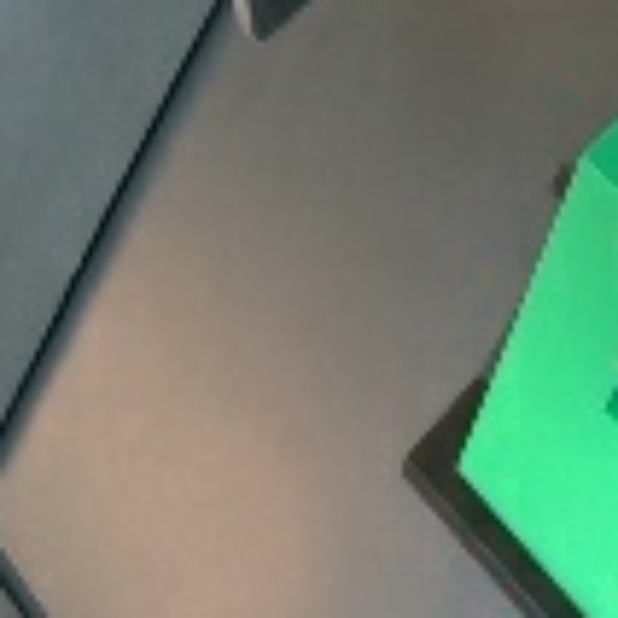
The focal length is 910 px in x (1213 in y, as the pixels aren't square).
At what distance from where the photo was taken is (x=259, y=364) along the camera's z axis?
1.140ft

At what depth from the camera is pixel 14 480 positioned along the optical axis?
393 mm

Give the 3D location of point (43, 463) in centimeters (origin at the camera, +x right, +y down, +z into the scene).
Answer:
(-10.8, 4.8, 38.7)

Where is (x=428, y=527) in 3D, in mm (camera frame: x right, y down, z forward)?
(42, 58, 317)

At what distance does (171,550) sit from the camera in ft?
1.18

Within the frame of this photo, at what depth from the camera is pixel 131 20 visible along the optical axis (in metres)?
0.35

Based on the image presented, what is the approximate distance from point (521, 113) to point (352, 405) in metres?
0.10

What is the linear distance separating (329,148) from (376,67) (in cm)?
2.8

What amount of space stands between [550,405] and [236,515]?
146 mm

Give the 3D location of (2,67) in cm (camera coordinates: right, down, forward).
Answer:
(-11.1, -6.6, 34.8)

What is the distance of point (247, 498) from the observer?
0.35 meters

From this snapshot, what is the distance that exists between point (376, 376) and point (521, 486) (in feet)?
0.26

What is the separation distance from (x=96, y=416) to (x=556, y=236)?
219 millimetres

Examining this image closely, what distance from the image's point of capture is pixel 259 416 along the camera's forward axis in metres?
0.35

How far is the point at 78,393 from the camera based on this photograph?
0.38 metres

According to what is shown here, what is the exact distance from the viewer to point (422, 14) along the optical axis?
0.33 m

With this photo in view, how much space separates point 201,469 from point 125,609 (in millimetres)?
54

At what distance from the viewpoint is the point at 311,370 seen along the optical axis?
1.110 ft
